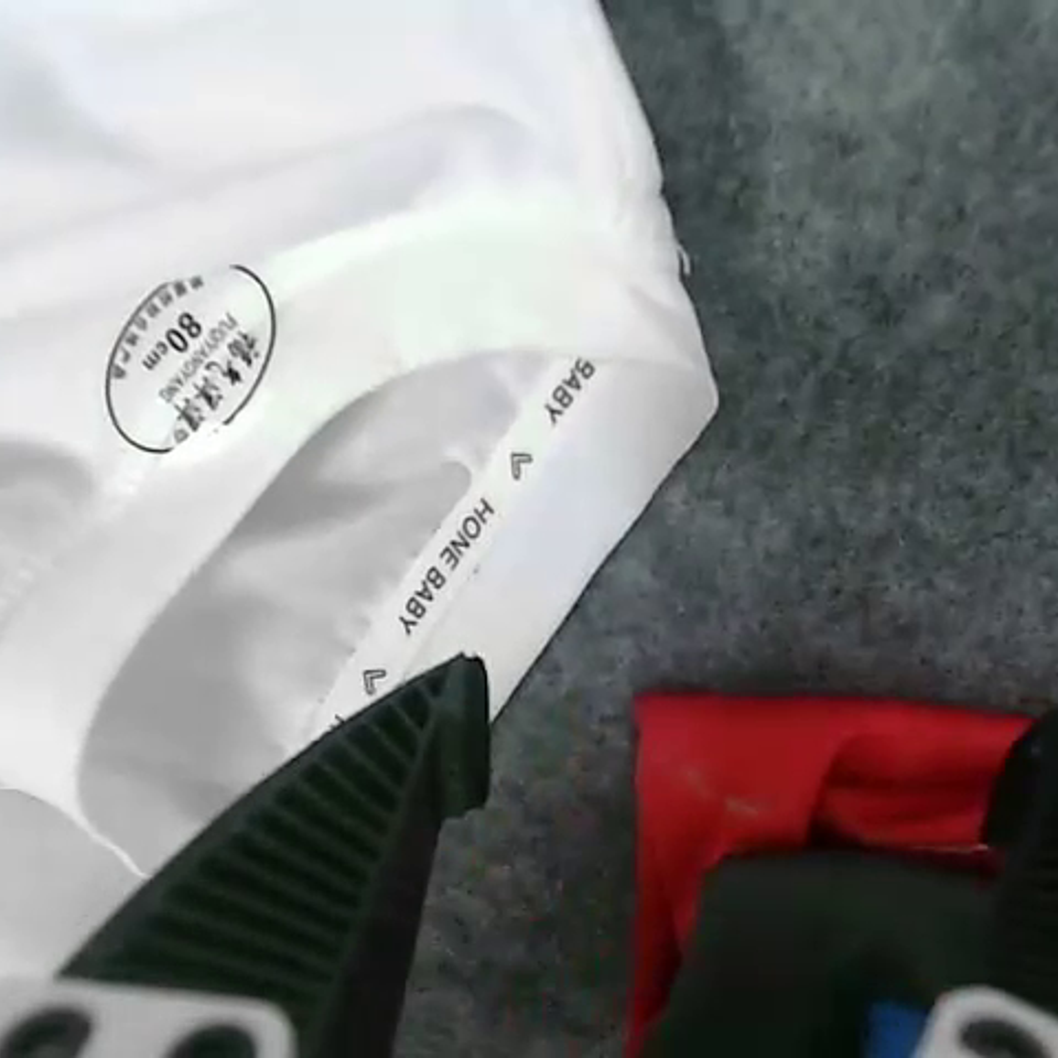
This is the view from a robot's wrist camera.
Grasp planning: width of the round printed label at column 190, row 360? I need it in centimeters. 3 cm.
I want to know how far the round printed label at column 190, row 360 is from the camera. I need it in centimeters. 16 cm.
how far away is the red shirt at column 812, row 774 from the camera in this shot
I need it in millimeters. 175 mm.
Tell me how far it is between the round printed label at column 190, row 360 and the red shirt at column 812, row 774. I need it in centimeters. 13 cm.
